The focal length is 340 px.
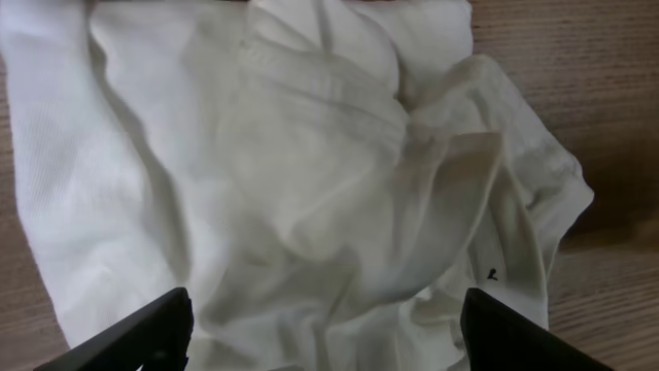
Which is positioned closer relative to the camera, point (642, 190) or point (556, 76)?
point (556, 76)

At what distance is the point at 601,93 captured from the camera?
0.177m

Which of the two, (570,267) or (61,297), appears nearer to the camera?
(61,297)

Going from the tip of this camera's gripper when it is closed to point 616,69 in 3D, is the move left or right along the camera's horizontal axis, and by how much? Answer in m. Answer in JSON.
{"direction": "right", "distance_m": 0.153}

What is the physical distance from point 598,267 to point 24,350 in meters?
0.309

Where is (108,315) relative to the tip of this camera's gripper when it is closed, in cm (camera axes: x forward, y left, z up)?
(3.5, 8.6, -1.7)

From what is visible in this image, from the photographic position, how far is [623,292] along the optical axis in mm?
221

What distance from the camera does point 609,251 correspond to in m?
0.209

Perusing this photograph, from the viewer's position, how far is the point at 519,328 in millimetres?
69

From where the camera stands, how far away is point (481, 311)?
8.4cm

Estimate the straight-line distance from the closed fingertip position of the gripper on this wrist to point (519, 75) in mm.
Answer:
146

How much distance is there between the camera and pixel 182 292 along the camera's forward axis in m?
0.090

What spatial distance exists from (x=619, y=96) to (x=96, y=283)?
0.267 meters

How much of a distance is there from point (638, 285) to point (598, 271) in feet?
0.135

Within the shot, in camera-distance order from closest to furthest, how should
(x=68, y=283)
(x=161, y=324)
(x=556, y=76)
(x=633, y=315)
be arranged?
(x=161, y=324), (x=68, y=283), (x=556, y=76), (x=633, y=315)

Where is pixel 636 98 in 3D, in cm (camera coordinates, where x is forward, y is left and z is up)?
(18.3, -17.0, 4.9)

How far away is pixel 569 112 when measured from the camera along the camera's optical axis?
17.5cm

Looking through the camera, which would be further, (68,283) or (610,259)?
(610,259)

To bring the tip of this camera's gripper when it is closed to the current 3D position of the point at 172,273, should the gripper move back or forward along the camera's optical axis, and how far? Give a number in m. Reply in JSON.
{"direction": "forward", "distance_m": 0.030}

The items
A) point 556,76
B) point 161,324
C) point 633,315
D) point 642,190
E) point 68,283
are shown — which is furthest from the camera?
point 633,315

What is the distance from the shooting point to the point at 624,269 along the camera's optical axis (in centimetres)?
21.6

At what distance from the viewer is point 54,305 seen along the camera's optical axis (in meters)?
0.126

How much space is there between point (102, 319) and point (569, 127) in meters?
0.239

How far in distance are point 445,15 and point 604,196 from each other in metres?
0.148

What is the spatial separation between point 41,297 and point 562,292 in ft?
0.905

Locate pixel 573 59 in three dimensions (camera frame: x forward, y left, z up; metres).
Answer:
(0.168, -0.123, 0.065)

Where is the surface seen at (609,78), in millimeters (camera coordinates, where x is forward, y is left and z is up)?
(176, -148, 57)
